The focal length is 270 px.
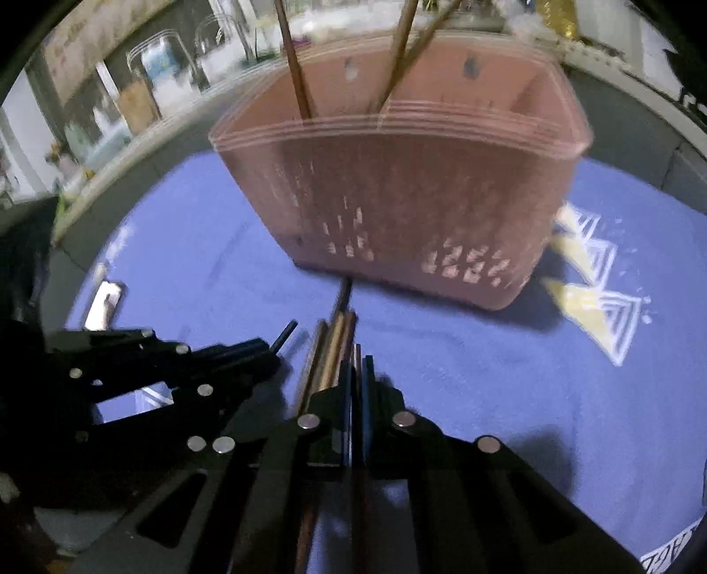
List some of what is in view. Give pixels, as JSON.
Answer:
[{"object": "chopstick", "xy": [357, 353]}]

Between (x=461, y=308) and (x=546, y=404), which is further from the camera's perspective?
(x=461, y=308)

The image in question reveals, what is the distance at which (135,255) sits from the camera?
285 mm

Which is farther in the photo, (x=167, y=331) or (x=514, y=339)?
(x=167, y=331)

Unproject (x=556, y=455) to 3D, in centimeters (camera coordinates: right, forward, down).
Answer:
(10.2, 9.4, 7.8)

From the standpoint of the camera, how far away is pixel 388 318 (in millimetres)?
156

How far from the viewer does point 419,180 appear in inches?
3.62

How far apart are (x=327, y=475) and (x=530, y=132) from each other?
0.193 meters

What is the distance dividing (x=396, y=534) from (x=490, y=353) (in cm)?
10.7

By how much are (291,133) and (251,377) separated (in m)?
0.112

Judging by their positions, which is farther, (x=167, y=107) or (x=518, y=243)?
(x=167, y=107)

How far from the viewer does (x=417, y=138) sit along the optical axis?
0.247ft

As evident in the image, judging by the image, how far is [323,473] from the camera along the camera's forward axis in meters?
0.064

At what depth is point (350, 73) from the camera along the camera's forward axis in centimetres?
13.0

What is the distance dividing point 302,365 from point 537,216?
140mm

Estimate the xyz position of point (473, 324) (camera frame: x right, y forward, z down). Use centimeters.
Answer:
(6.5, 14.2, 1.3)

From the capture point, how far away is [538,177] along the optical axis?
67mm

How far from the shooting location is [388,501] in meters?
0.106
